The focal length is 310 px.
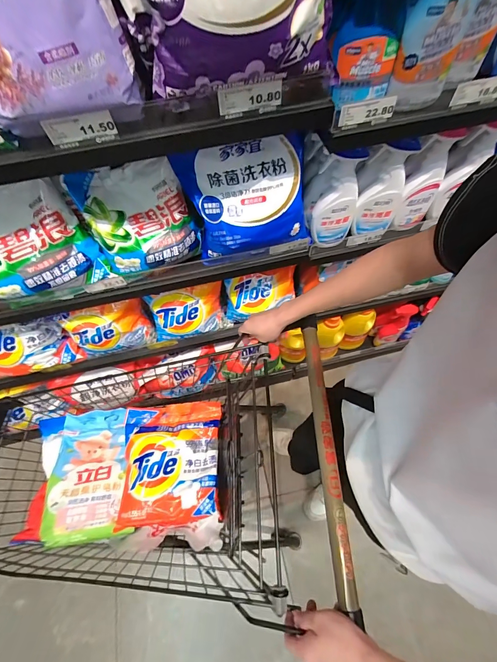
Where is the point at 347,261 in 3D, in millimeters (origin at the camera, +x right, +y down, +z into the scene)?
(272, -191, 849)

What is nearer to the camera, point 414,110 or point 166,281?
point 414,110

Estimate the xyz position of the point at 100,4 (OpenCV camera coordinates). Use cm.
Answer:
(-15.7, -34.8, 32.3)

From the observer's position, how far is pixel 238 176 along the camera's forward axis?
57.6cm

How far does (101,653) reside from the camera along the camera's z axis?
3.425 ft

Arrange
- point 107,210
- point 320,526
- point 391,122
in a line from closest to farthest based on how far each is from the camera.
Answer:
point 391,122 → point 107,210 → point 320,526

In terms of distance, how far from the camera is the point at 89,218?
1.924ft

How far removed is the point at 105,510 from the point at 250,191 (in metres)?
0.806

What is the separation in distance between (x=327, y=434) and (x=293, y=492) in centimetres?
89.2

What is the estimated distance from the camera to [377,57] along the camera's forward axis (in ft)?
1.421

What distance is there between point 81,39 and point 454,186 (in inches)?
29.00

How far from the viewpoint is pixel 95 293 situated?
71.0 centimetres

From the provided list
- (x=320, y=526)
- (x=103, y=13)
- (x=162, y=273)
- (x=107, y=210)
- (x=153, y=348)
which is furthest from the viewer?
(x=320, y=526)

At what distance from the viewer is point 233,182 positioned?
58.8 centimetres

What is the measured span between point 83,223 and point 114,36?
365mm

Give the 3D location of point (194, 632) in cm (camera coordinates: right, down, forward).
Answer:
(-18.6, 104.2, 108.9)

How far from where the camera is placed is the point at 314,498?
1.202 meters

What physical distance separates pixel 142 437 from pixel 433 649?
114.3cm

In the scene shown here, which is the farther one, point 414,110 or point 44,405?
point 44,405

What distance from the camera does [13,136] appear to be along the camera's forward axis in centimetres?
43.5

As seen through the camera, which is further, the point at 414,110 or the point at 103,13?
the point at 414,110

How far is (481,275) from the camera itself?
26.0 centimetres

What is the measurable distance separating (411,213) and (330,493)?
0.643m
